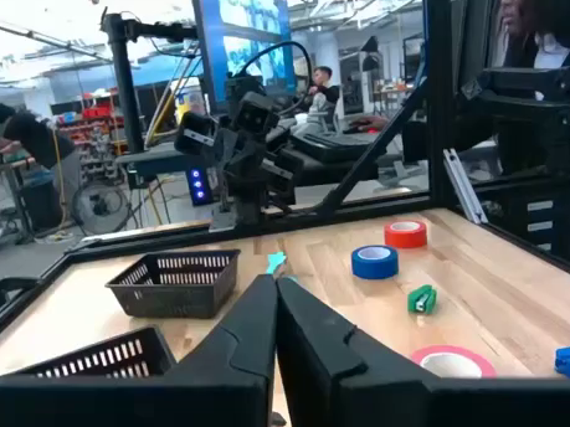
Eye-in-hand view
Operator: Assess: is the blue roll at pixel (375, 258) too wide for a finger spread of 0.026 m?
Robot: Yes.
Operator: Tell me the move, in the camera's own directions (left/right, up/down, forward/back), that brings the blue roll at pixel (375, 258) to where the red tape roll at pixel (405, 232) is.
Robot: Right 0.063 m, then up 0.030 m, then forward 0.062 m.
